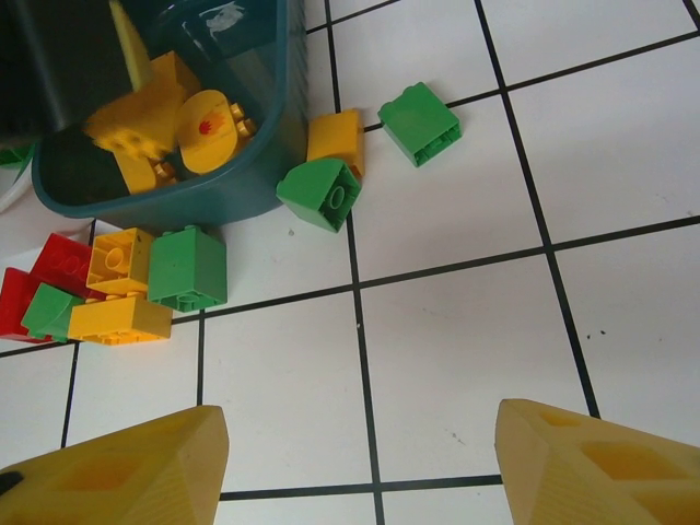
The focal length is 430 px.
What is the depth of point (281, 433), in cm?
22.5
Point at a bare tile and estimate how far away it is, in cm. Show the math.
Position in the image: (459, 350)
Edges: (451, 274), (489, 472)
Size in pixels = sqrt((489 - 451)^2 + (472 - 274)^2) = 202 px
Physical size ≈ 9.4 cm
Depth = focal length * physical size / size in pixels = 430 * 9.4 / 202 = 20.0 cm
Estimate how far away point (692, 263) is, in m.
0.190
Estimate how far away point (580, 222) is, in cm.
21.1
